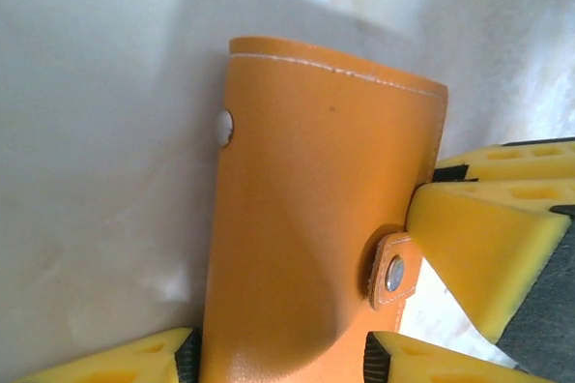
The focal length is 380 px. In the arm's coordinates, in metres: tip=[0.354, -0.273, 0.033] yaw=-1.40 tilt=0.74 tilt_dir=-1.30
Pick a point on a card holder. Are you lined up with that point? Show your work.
Card holder: pixel (306, 225)
Spot straight below the gripper: (283, 348)
Error right in the image ≈ 0.002 m
Error up in the image ≈ 0.034 m
Image right, in the arm's axes = (cos(yaw), sin(yaw)) = (cos(-1.40), sin(-1.40)) = (0.170, -0.985)
Image up, in the arm's axes = (-sin(yaw), cos(yaw)) = (0.985, 0.170)
Move = error right × image right + error up × image up = 0.002 × (0.170, -0.985) + 0.034 × (0.985, 0.170) = (0.034, 0.004) m
New position = tip + move = (0.354, -0.273) + (0.034, 0.004) = (0.388, -0.269) m
Distance to move = √(0.034² + 0.004²) = 0.034 m
Lined up (within 0.02 m)? 0.034 ≥ 0.02, so no
